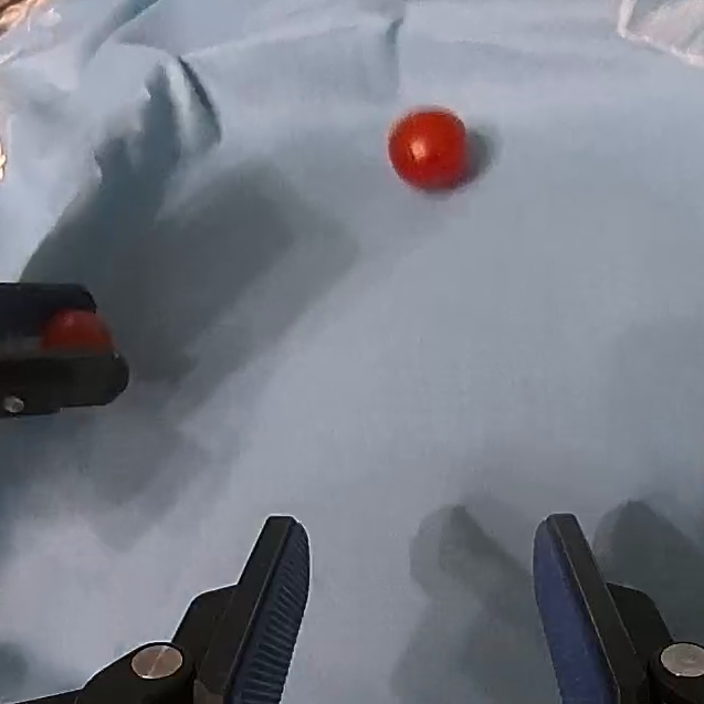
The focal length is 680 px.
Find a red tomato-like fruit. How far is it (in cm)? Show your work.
Location: (427, 146)
Edges: (388, 150), (466, 150)
Size in pixels = 466 - 388 = 78 px
Actual size ≈ 2.5 cm
Depth = focal length * actual size / size in pixels = 680 * 2.5 / 78 = 21.8 cm
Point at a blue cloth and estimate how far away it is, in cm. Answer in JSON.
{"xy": [691, 6], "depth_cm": 19.7}
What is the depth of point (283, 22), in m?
0.260
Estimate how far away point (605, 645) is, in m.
0.083
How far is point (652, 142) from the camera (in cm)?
20.2
